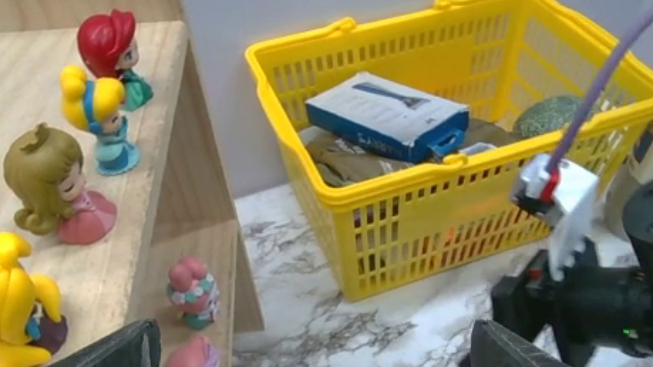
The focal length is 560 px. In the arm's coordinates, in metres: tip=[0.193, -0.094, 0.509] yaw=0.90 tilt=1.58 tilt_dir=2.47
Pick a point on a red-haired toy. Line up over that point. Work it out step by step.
Red-haired toy: at (105, 46)
Going straight down, the gripper lands: below the image
Offset right in the image ≈ -0.126 m
Offset up in the image ≈ 0.213 m
Image right, in the arm's axes = (cos(yaw), sin(yaw)) = (cos(0.90), sin(0.90)) = (0.622, 0.783)
Image up, in the arm's axes = (-sin(yaw), cos(yaw)) = (-0.783, 0.622)
Move = offset right × image right + offset up × image up = -0.126 × (0.622, 0.783) + 0.213 × (-0.783, 0.622) = (-0.245, 0.034) m
Goal = tip + move = (0.193, -0.094) + (-0.245, 0.034) = (-0.052, -0.060) m
Distance to move = √((-0.245)² + 0.034²) = 0.247 m
Lined up to begin with (within 0.02 m)? 0.247 ≥ 0.02, so no
